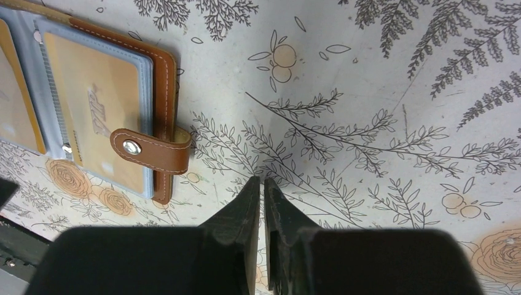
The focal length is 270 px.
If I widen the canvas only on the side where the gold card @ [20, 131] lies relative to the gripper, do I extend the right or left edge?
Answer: Left.
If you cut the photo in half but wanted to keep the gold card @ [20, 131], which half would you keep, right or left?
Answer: Left.
